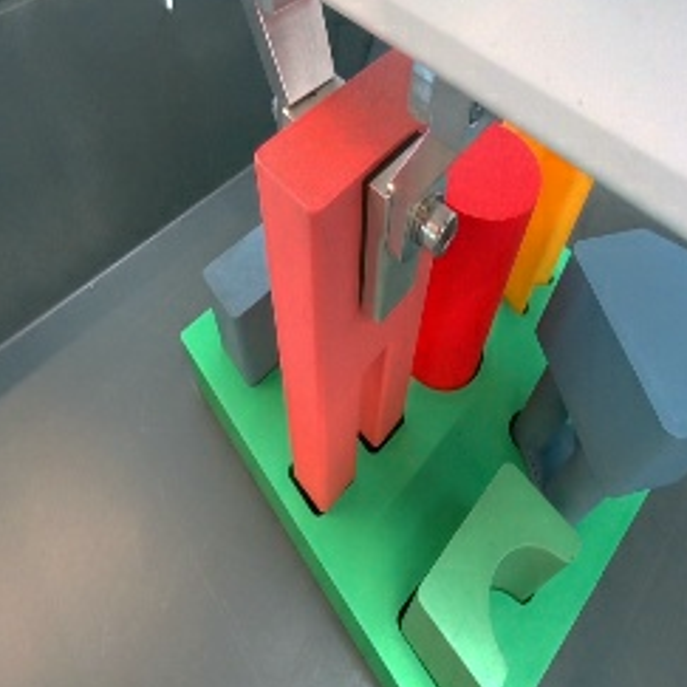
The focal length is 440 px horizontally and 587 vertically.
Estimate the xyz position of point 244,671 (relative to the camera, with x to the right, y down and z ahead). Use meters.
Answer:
(-0.054, 0.133, 0.236)

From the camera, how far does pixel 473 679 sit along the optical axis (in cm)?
15.2

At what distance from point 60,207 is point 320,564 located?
0.894ft

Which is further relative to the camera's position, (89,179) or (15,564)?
(89,179)

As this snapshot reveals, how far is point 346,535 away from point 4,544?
0.21 m

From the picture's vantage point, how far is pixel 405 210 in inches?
4.53

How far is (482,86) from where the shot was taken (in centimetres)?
7.1

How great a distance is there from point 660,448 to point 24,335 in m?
0.39

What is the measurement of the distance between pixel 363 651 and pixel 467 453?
3.73 inches

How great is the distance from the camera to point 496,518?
0.17 metres

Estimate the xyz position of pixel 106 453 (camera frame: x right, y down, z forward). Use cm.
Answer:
(-15.8, 5.5, 28.7)

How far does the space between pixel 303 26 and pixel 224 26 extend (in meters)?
0.28

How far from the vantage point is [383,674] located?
0.689ft

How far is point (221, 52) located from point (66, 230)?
0.16m

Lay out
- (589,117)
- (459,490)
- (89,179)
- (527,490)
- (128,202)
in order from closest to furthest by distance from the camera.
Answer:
(589,117)
(527,490)
(459,490)
(89,179)
(128,202)

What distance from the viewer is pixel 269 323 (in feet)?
0.77

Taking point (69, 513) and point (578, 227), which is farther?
point (578, 227)

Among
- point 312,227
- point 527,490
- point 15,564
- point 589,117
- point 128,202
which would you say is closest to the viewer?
point 589,117

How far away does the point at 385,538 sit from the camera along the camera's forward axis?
0.718 ft

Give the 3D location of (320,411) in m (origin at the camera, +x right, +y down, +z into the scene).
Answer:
(-0.009, 0.019, 0.166)

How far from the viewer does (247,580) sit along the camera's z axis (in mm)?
256

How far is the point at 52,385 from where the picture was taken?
308 mm

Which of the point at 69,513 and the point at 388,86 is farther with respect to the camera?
the point at 69,513
